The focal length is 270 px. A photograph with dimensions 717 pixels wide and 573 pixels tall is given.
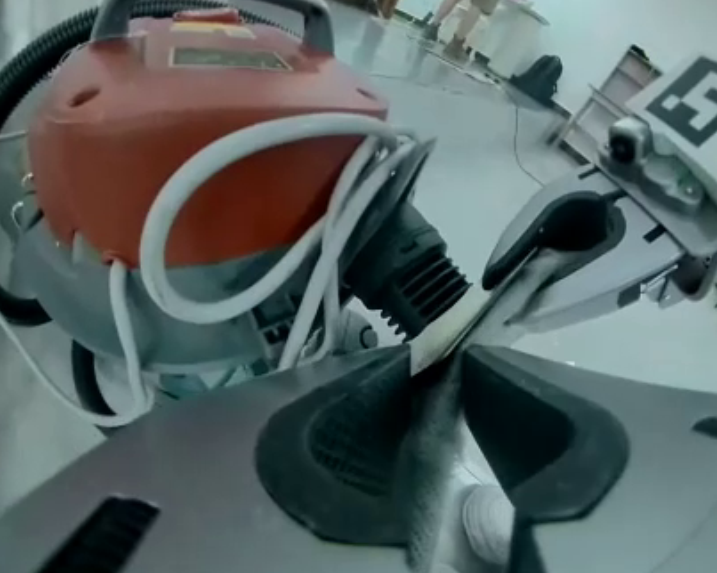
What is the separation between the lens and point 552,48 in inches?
59.26

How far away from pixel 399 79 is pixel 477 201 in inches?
20.97

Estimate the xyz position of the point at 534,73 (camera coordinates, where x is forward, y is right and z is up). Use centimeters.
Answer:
(167.8, 163.5, 203.1)

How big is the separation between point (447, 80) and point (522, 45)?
200.3 centimetres

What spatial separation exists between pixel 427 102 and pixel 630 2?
280.4 centimetres

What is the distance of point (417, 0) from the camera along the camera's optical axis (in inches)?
87.31

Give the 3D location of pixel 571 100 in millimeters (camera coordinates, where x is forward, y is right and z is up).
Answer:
(1649, 2039, 1769)

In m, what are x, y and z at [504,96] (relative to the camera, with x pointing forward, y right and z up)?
(1.027, 0.734, 0.984)

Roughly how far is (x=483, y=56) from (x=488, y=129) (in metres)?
2.031

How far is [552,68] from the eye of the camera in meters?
1.533

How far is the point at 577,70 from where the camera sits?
1.450 metres

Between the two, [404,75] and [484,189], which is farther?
[484,189]

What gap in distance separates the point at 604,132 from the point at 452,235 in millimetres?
2469

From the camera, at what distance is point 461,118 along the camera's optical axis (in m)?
0.868

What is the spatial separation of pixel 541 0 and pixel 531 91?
1080 millimetres

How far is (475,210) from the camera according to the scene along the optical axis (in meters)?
0.871

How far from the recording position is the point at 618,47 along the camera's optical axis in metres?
1.040

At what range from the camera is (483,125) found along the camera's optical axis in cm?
99.0

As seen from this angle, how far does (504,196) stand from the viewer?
38.93 inches
